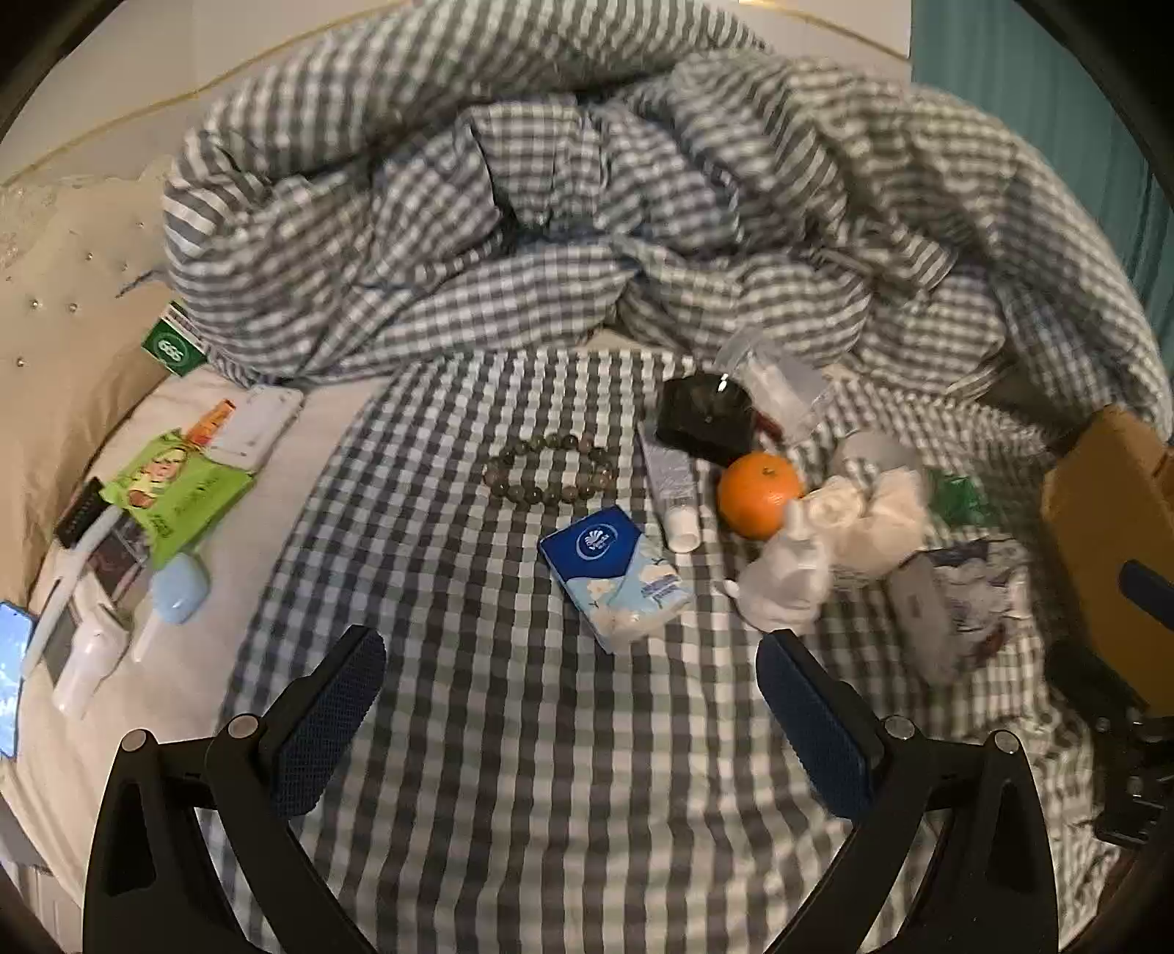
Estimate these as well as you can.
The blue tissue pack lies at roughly 0.23 metres from the camera.
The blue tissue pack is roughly 0.05 metres across.
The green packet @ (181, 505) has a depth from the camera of 0.24 metres.
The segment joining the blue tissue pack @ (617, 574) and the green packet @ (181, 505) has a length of 0.31 metres.
